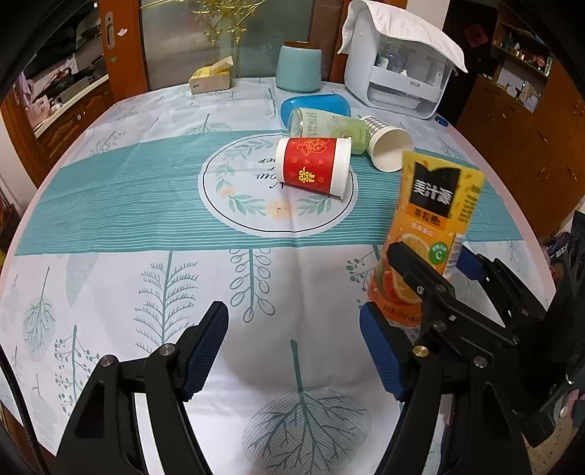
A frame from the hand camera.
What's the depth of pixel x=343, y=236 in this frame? about 9.0 inches
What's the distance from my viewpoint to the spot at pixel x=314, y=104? about 11.6 inches
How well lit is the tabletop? Brightly and evenly lit
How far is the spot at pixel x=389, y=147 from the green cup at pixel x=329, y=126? about 4.0 inches
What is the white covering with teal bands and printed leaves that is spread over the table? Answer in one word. Tablecloth
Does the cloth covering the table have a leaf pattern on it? Yes, the cloth has leaf sprigs printed on it.
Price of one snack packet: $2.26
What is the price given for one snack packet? $2.26
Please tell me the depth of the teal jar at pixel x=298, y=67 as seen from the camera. about 15.6 inches
